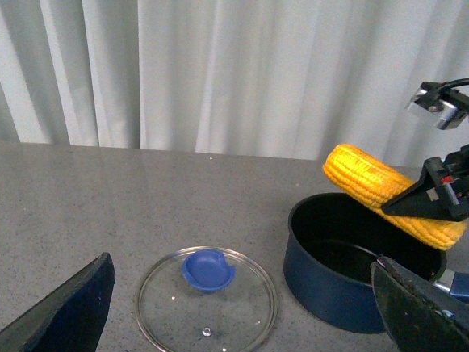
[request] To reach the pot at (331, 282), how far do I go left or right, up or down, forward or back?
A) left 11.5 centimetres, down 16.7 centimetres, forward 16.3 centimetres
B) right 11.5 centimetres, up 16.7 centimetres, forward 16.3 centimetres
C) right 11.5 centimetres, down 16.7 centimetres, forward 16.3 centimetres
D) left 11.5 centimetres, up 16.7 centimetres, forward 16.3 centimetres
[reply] C) right 11.5 centimetres, down 16.7 centimetres, forward 16.3 centimetres
